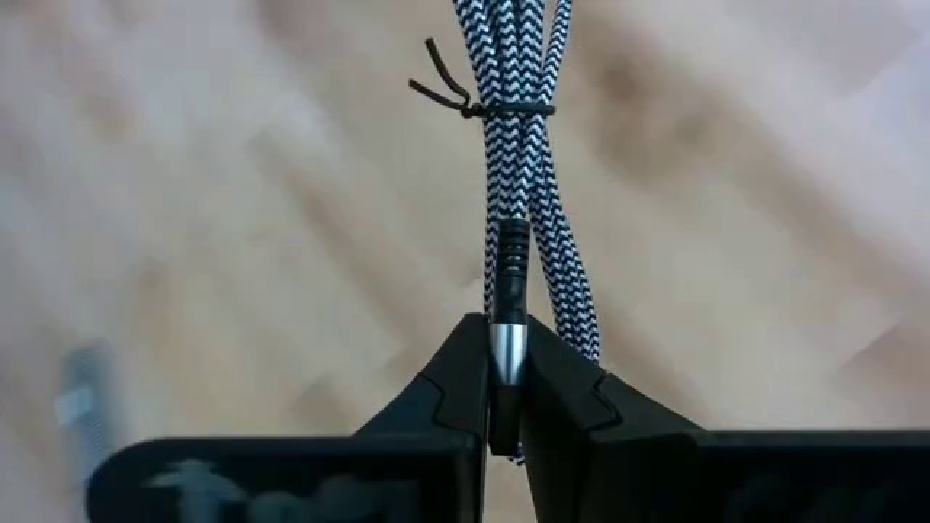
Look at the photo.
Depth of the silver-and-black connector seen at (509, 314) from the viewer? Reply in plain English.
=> The silver-and-black connector seen at (509, 314) sits 8.9 cm from the camera.
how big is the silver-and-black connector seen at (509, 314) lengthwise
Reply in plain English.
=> The object referred to as the silver-and-black connector seen at (509, 314) is roughly 4.5 cm long.
